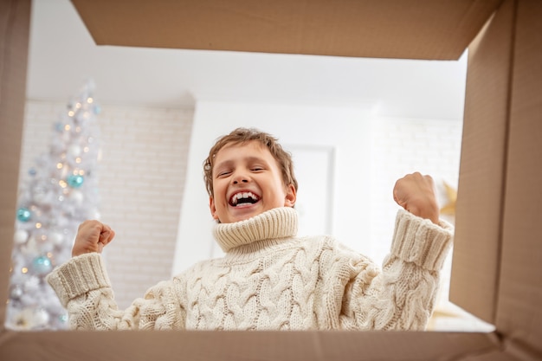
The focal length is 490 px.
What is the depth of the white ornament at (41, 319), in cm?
286.7
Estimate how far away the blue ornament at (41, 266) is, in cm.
287.0
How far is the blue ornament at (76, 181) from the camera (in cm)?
305.7
